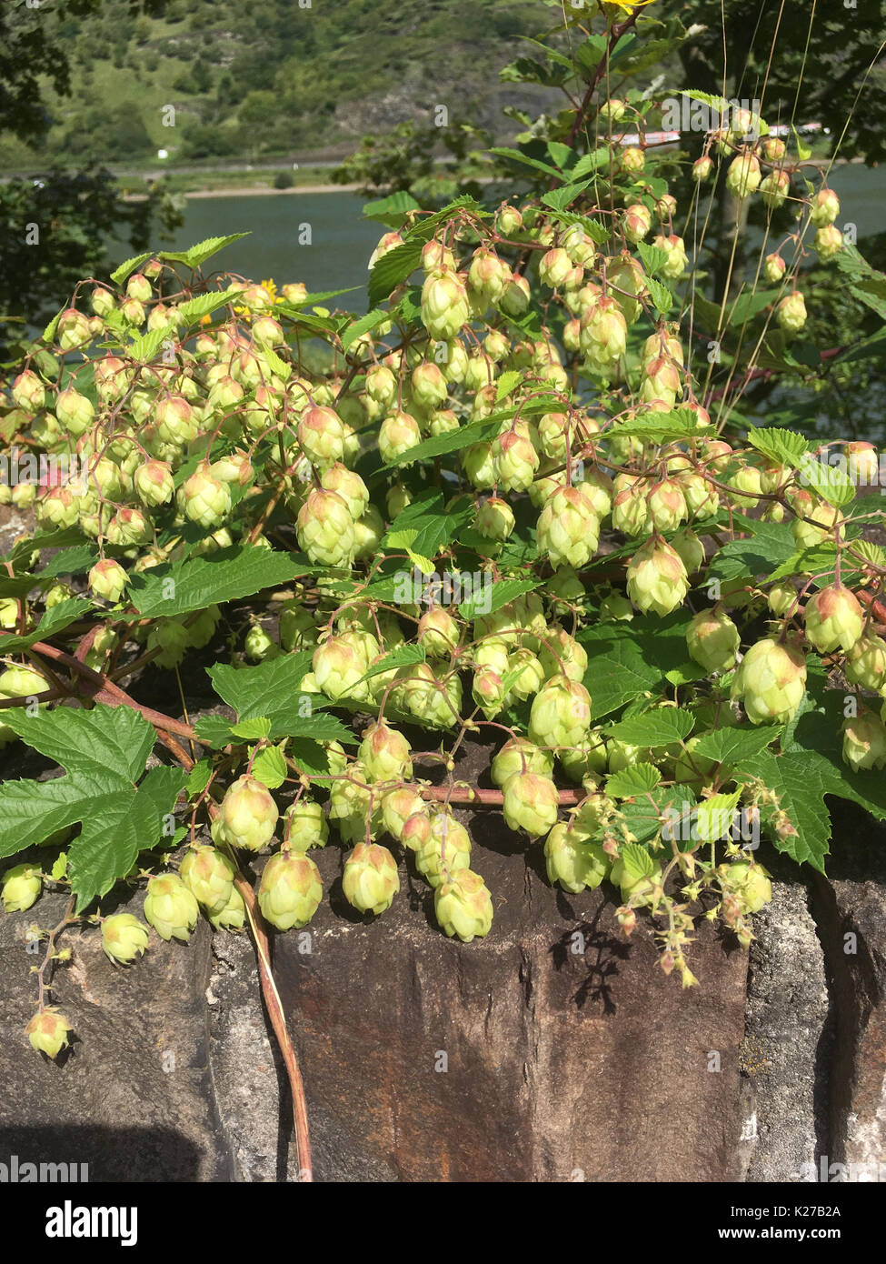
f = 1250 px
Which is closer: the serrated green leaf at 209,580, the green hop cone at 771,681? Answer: the green hop cone
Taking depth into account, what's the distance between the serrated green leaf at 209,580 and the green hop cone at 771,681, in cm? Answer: 24.8cm
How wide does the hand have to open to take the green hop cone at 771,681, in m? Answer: 0.027m
